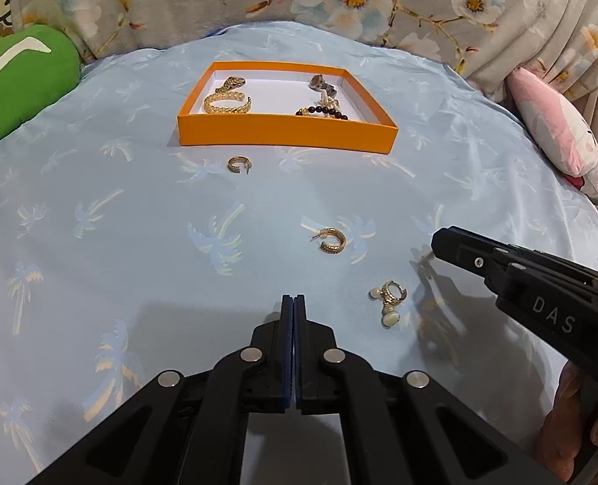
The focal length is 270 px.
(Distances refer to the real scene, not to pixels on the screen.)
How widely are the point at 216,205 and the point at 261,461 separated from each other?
6.17 inches

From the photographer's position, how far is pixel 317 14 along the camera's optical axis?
408 mm

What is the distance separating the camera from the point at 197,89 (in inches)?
9.82

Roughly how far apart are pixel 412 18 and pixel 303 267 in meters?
0.636

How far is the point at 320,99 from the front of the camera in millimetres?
325

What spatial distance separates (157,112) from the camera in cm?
25.6

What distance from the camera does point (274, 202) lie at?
185mm

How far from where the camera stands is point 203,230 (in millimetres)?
161

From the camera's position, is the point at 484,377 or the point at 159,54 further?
the point at 159,54

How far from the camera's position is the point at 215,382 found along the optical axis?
6.2 centimetres

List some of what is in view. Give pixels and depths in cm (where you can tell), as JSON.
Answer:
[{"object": "pink pillow", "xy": [554, 124]}, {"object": "orange tray", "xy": [285, 136], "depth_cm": 22.7}, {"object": "green cushion", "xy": [11, 86]}, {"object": "blue palm-print cloth", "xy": [119, 233], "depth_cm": 14.9}, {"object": "pearl earring", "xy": [390, 298], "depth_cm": 14.8}]

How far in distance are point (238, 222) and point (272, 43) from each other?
0.415 metres

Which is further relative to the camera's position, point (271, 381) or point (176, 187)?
point (176, 187)

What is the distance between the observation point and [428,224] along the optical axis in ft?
0.636

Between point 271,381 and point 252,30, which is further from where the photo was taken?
point 252,30

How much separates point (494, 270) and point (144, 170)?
248 millimetres

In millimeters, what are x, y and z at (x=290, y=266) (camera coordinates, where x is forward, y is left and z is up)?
(154, 5, -14)

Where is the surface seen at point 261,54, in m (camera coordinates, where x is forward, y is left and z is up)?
(0.384, 0.065, 0.333)
